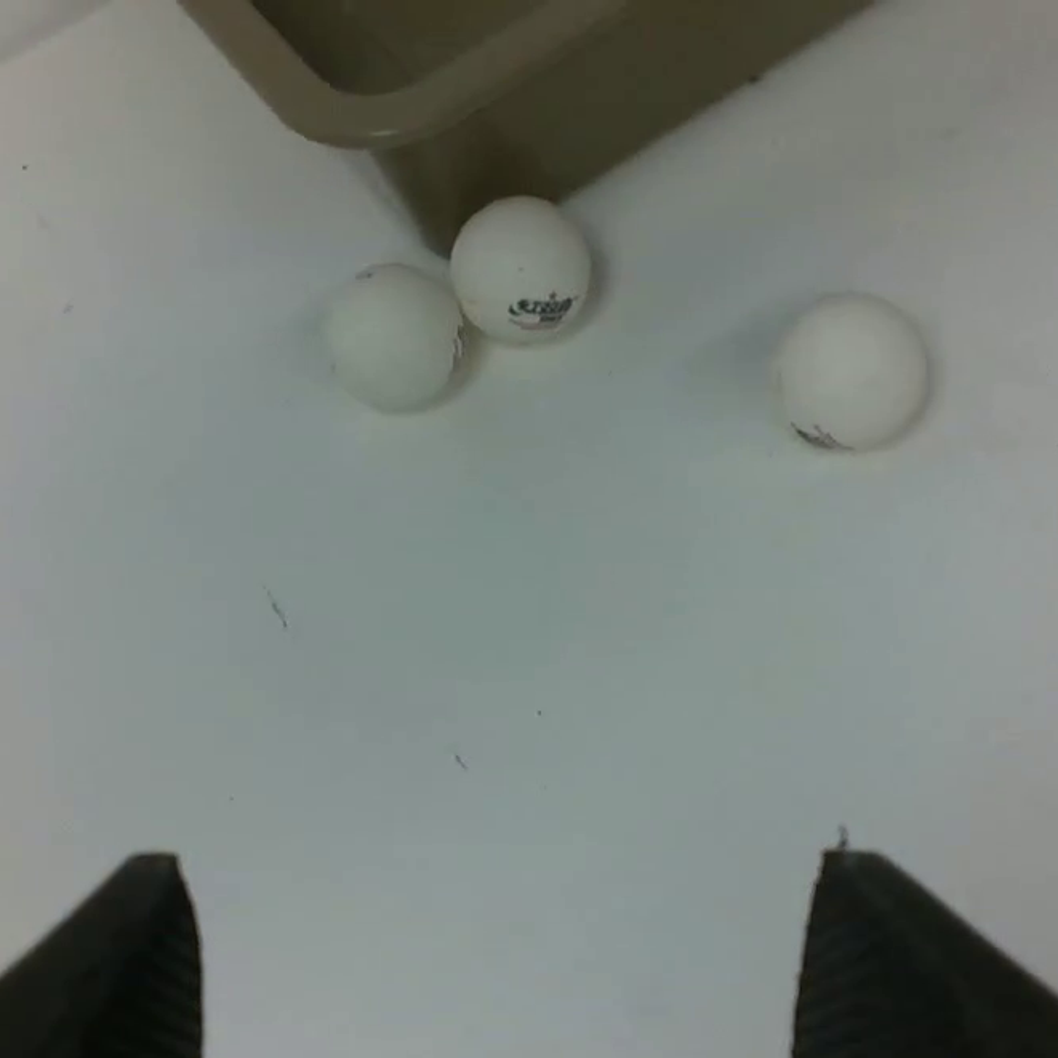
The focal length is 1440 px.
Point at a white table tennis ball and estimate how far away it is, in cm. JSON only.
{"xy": [852, 354], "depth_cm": 36.1}
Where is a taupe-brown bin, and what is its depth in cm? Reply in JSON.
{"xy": [496, 93], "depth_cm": 34.5}
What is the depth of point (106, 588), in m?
0.406
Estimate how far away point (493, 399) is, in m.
0.414
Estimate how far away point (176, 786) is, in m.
0.372
